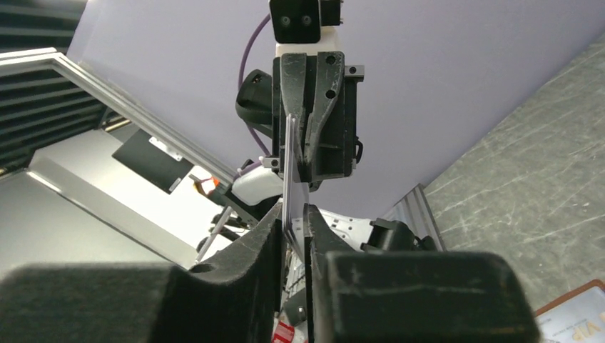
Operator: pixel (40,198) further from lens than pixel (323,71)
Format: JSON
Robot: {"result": true}
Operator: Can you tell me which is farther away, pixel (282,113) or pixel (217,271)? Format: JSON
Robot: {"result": "pixel (282,113)"}
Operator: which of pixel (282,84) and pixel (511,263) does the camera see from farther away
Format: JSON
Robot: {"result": "pixel (511,263)"}
